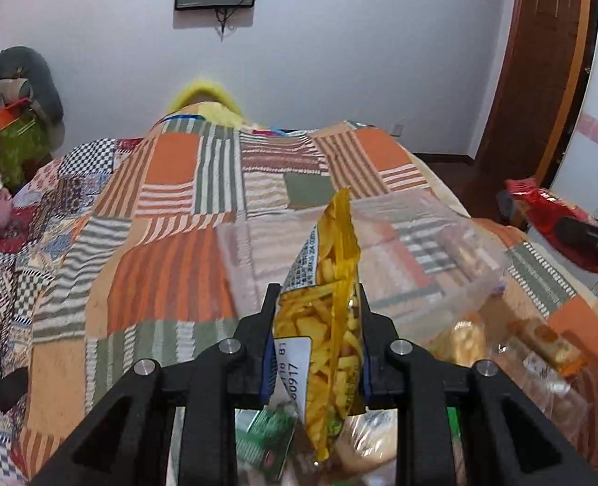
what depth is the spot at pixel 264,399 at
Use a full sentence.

From the lens, the spot at pixel 264,399 is about 2.8 in away.

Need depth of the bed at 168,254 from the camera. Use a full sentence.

In camera coordinates, the bed at 168,254 has a depth of 13.7 in.

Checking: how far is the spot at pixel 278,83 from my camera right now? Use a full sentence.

The camera sees the spot at pixel 278,83 at a depth of 55.7 in.

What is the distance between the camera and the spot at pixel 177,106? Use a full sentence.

The distance from the camera to the spot at pixel 177,106 is 52.3 in.

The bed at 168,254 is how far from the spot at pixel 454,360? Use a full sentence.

distance from the spot at pixel 454,360 to the bed at 168,254 is roughly 13.4 in

